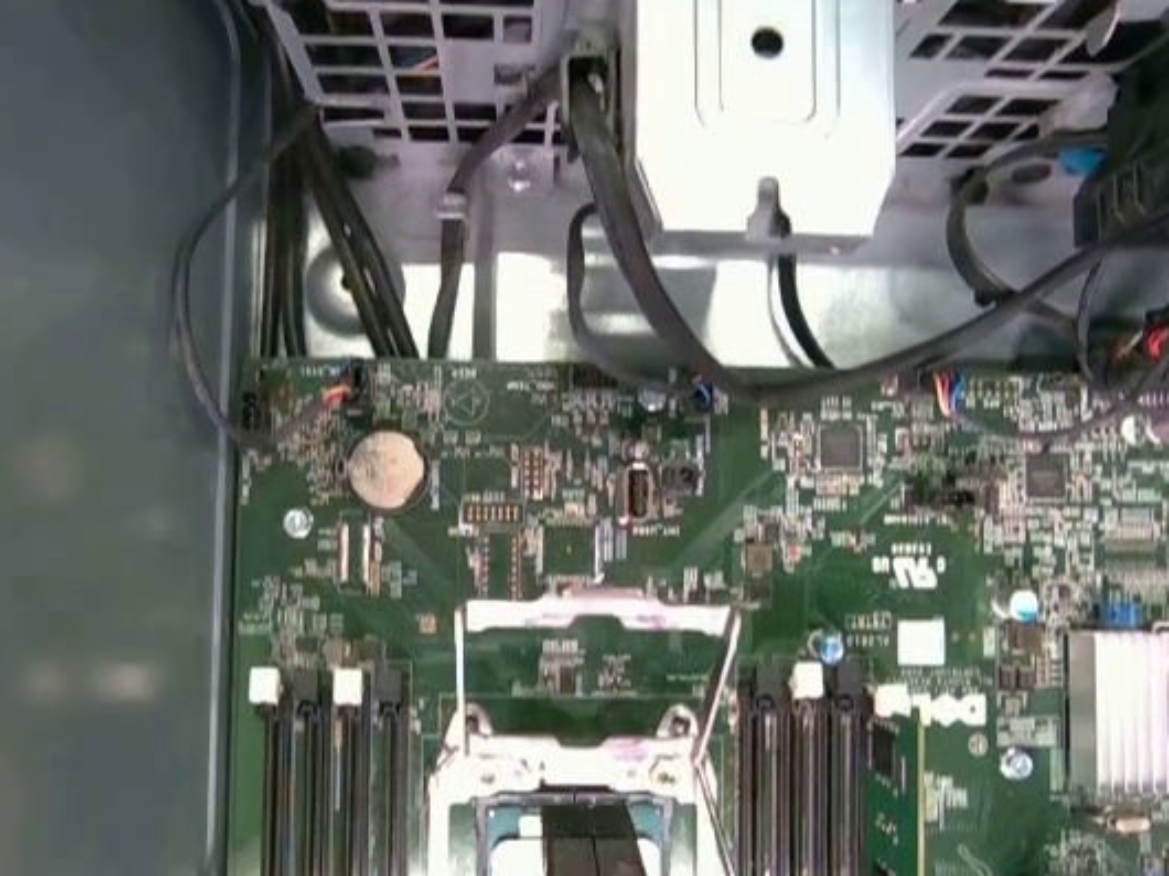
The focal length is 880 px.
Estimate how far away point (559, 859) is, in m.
0.130
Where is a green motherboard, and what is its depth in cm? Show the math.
Position in the image: (903, 563)
Endpoints: (235, 668), (1069, 684)
Span in the image = sqrt((1069 - 235)^2 + (684 - 668)^2) = 834 px
Real span: about 22.6 cm
Depth = focal length * real span / span in the image = 880 * 22.6 / 834 = 23.8 cm
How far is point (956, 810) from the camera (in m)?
0.235
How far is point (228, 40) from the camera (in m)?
0.225
